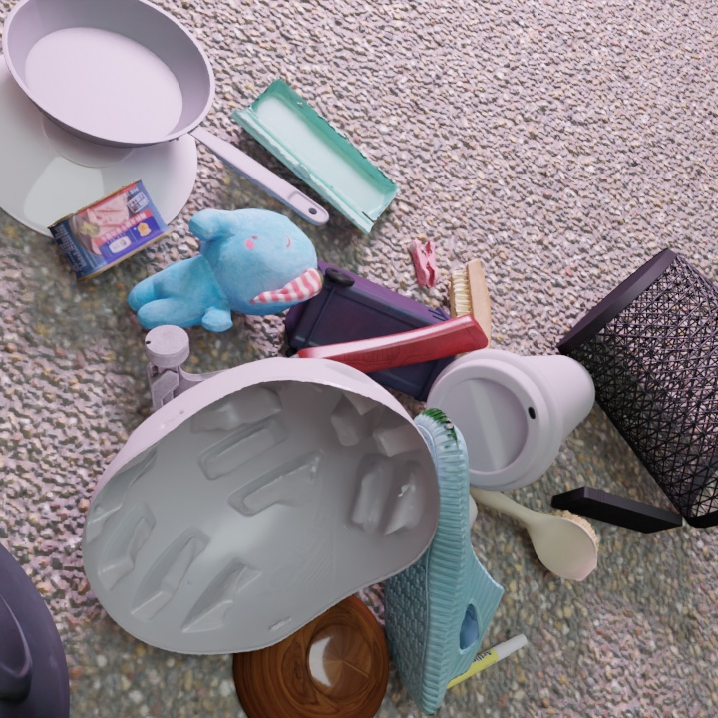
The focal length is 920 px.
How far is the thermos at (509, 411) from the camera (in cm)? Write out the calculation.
Opposite edges: (425, 404), (594, 404)
Physical span across the line of sight ≈ 16.8 cm
Span in pixels = 594 − 425 = 169 px
Distance = focal length × physical span ÷ span in pixels = 920 × 16.8 ÷ 169 = 91.5 cm
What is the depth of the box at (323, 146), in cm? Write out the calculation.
Opposite edges: (256, 97), (384, 212)
Physical span across the line of sight ≈ 18.4 cm
Span in pixels = √((384 − 256)² + (212 − 97)²) = 172 px
Distance = focal length × physical span ÷ span in pixels = 920 × 18.4 ÷ 172 = 98.4 cm
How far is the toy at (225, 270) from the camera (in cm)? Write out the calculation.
Opposite edges: (131, 289), (321, 289)
Physical span across the line of sight ≈ 17.6 cm
Span in pixels = 321 − 131 = 190 px
Distance = focal length × physical span ÷ span in pixels = 920 × 17.6 ÷ 190 = 85.2 cm
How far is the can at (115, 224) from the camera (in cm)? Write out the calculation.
Opposite edges: (62, 254), (154, 205)
Physical span across the line of sight ≈ 9.7 cm
Span in pixels = √((154 − 62)² + (254 − 205)²) = 104 px
Distance = focal length × physical span ÷ span in pixels = 920 × 9.7 ÷ 104 = 85.8 cm
